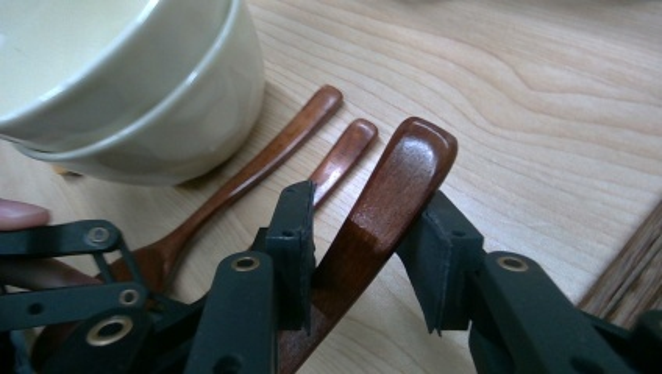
The straight-line distance between the surface at (313, 312) and the surface at (289, 201) is 2.8 centimeters.
Looking at the surface at (514, 284) and the surface at (289, 201), the one further back is the surface at (289, 201).
The depth of the surface at (381, 192) is 8.1 centimeters.
Checking the surface at (313, 312) against the surface at (259, 56), the farther from the camera turns out to be the surface at (259, 56).
Looking through the camera, the surface at (153, 309) is about 9.5 centimeters away.
Measured from the camera, the surface at (526, 267) is 6.7 centimeters away.
The surface at (526, 267) and the surface at (153, 309) are 9.5 centimeters apart.
